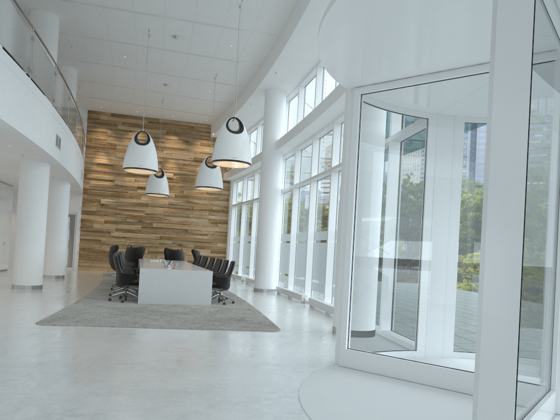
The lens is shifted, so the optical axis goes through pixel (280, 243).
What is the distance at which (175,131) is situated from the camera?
69.5ft

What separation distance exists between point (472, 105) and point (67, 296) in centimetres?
922

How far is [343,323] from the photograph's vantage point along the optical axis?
5.39 meters

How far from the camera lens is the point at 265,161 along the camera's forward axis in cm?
1464

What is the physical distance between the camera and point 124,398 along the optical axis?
12.7 ft

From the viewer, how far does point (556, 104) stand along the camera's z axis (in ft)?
7.72

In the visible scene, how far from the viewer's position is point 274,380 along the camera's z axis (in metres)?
4.65

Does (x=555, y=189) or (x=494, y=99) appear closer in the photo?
(x=555, y=189)

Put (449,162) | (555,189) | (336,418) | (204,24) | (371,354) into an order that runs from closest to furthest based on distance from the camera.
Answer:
(555,189), (336,418), (449,162), (371,354), (204,24)

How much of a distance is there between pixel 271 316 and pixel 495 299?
7011mm

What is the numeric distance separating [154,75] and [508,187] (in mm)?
15101

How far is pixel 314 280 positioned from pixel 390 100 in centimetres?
747

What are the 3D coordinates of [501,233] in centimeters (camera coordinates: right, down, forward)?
(112, -5, 244)

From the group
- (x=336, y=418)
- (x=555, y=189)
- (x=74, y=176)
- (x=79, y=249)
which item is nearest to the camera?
(x=555, y=189)

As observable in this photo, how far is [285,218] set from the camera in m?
15.2

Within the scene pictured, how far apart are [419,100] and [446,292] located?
1977mm

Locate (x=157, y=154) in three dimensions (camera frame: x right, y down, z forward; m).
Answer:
(-5.28, -3.85, 20.96)

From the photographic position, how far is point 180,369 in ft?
15.9

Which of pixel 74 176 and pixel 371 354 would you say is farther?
pixel 74 176

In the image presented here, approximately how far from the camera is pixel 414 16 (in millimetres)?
3770

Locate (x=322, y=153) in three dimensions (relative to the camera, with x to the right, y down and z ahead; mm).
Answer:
(1067, -2272, 12214)

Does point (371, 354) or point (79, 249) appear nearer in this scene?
point (371, 354)

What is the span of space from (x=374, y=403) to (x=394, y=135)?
2756 mm
